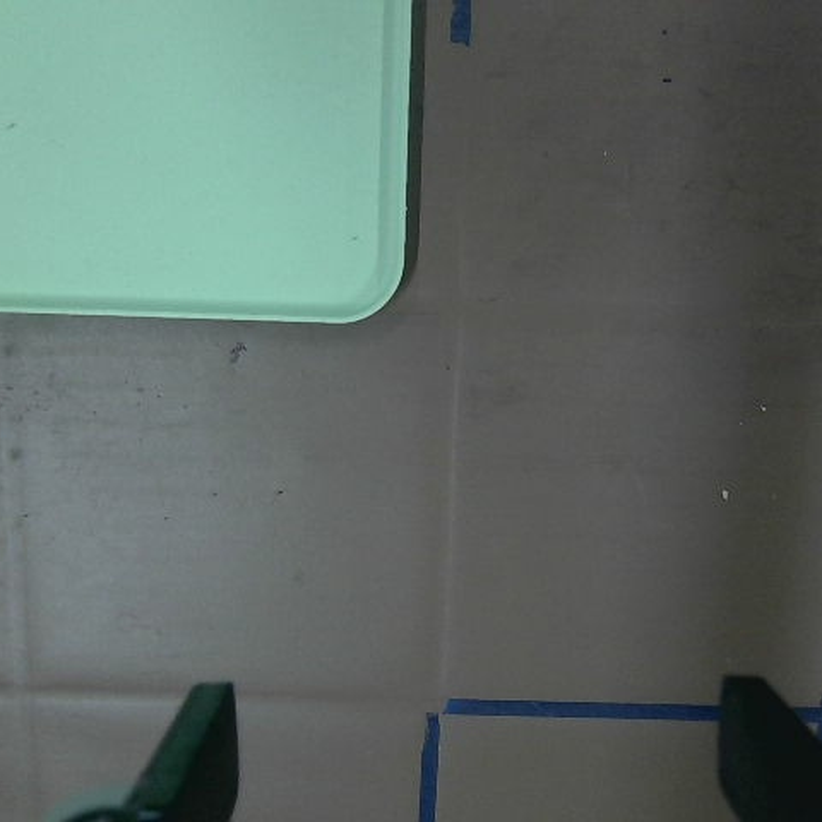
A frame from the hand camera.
What distance along the pointing axis separates the jaws from the mint-green rectangular tray at pixel (146,158)? No need to be exact.
=> 28 cm.
Align with the mint-green rectangular tray at pixel (146,158): left or right?
=> From what I can see, left.
In the gripper frame, how far must I translate up or down so I'm aligned with the mint-green rectangular tray at pixel (146,158)? No need to be exact.
=> Nudge it 16 cm up.
